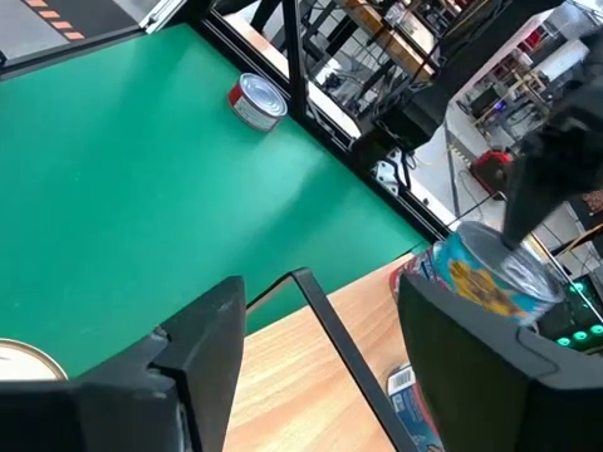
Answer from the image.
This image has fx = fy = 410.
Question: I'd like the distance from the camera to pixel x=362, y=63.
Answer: 2781 mm

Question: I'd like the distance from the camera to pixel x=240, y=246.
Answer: 428 mm

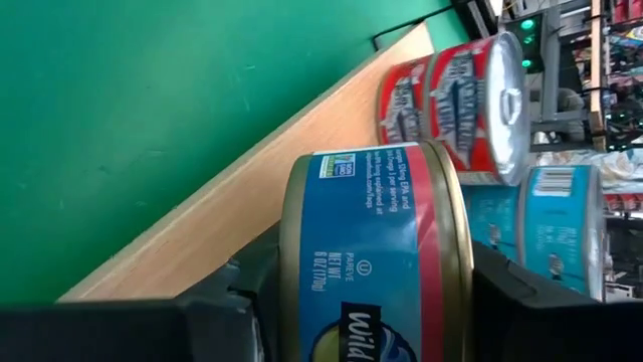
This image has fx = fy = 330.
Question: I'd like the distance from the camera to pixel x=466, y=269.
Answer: 72 mm

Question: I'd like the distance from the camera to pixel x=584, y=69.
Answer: 2355 mm

